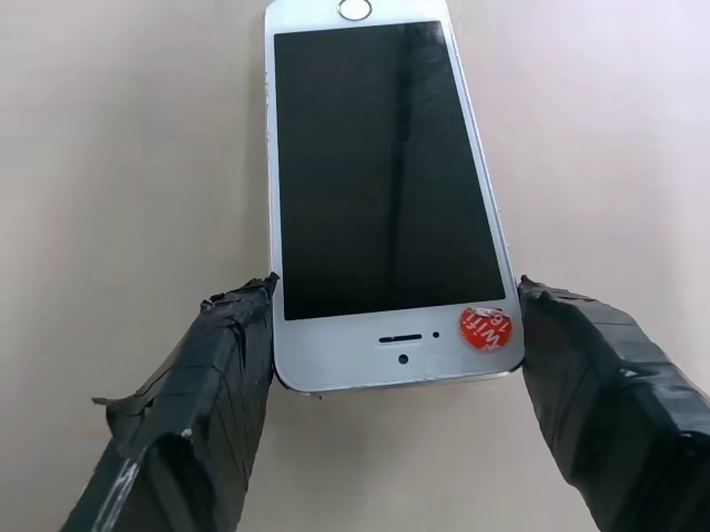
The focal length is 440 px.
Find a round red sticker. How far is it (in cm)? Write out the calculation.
Location: (489, 327)
Endpoints: (459, 329), (513, 329)
Size in the image = 513 - 459 = 54 px
Physical size ≈ 1.1 cm
Depth = focal length × physical size / size in the image = 440 × 1.1 / 54 = 9.0 cm
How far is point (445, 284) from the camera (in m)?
0.099
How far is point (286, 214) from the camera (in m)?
0.108
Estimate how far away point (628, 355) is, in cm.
6.3
